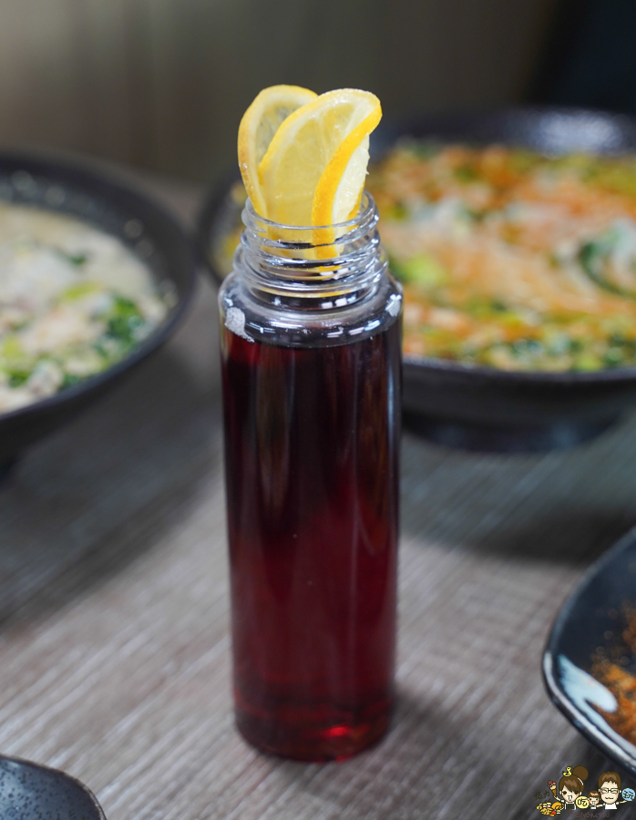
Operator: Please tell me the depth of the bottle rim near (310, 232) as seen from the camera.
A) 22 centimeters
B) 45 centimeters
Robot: B
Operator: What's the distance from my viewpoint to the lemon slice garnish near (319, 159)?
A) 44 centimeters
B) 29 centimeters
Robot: A
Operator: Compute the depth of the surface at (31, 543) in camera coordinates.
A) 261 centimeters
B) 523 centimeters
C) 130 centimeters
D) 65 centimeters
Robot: D
